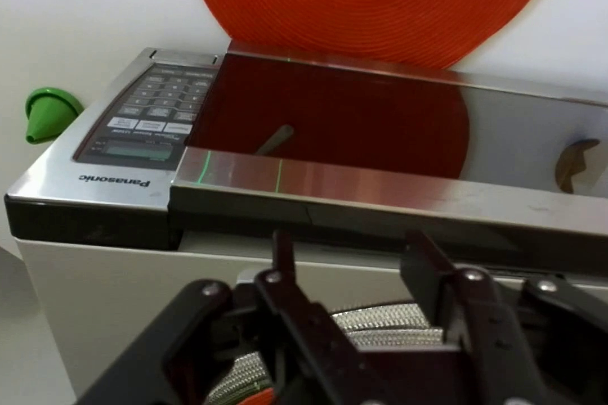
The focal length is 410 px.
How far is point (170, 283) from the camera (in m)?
0.249
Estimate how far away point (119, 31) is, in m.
0.452
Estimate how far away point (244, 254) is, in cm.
23.8
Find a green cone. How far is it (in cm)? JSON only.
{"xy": [49, 116], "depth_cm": 47.8}
